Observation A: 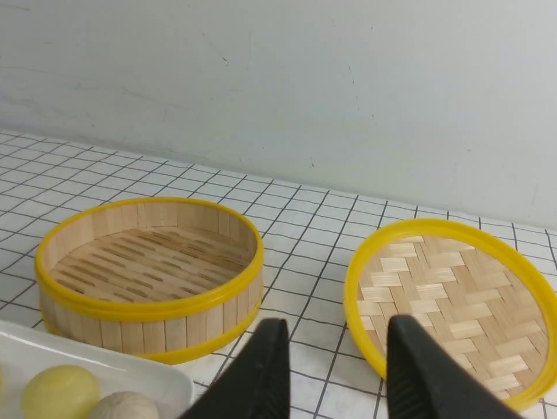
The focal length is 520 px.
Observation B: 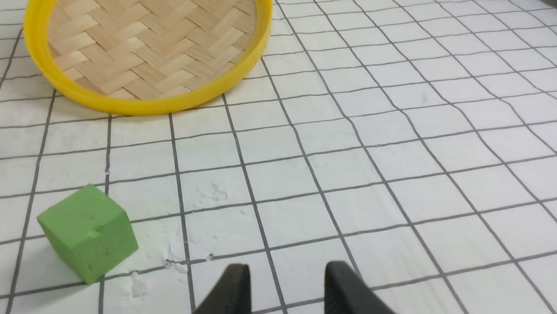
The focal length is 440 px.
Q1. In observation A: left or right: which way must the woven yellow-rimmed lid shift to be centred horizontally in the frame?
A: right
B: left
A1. B

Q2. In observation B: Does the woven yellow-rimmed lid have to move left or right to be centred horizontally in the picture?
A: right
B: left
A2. A

